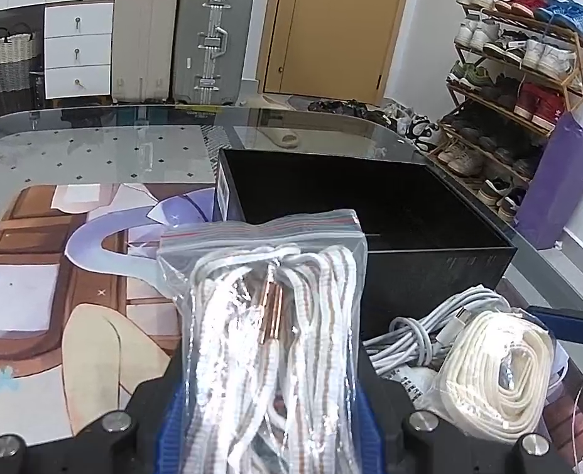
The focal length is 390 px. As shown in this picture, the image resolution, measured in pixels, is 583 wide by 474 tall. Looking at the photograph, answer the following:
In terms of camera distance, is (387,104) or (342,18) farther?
(387,104)

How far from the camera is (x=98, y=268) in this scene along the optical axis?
24.1 cm

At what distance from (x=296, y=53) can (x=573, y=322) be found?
2456mm

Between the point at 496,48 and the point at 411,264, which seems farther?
the point at 496,48

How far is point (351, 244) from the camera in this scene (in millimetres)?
141

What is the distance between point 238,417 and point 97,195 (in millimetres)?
288

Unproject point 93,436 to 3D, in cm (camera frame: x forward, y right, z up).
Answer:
(6.6, -4.2, -4.3)

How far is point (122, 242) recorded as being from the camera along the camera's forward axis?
10.59 inches

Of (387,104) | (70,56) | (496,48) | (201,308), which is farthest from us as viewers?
(387,104)

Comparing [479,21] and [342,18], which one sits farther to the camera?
[342,18]

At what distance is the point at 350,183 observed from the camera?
0.976 ft

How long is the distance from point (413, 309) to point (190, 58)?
178.9cm

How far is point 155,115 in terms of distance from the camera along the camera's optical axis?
0.554 m

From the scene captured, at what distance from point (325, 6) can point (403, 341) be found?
97.53 inches

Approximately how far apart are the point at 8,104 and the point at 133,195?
1.885 metres

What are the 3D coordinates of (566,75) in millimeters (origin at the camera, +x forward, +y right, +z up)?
(1130, 1086, 637)

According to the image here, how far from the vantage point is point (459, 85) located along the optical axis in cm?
163.3

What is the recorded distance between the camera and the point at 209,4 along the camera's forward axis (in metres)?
1.527

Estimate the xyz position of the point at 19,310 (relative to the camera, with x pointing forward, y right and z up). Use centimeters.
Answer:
(19.3, -16.8, -4.5)

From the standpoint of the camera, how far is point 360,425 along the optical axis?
0.087 meters

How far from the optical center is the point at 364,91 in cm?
260.5

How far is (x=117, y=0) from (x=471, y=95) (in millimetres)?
1694

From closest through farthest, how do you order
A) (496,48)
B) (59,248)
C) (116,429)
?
1. (116,429)
2. (59,248)
3. (496,48)
